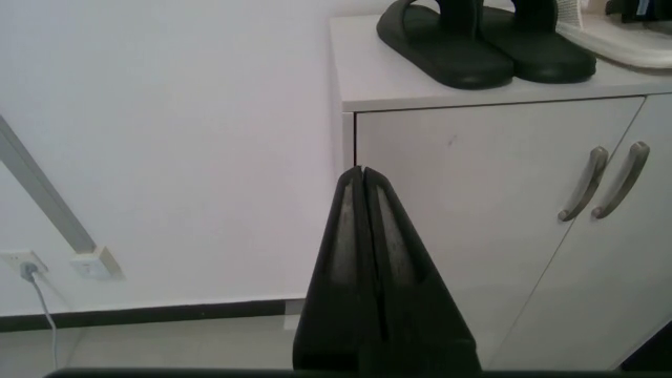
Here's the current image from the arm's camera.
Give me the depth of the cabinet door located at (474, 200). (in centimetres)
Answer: 31.0 cm
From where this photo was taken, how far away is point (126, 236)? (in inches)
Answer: 25.6 in
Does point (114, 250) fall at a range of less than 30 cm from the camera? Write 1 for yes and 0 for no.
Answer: 0
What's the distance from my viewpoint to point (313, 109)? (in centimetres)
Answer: 51.3 cm
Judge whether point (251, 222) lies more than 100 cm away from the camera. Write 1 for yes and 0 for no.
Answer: 0
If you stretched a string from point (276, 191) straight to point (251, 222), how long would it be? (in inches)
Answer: 3.5 in
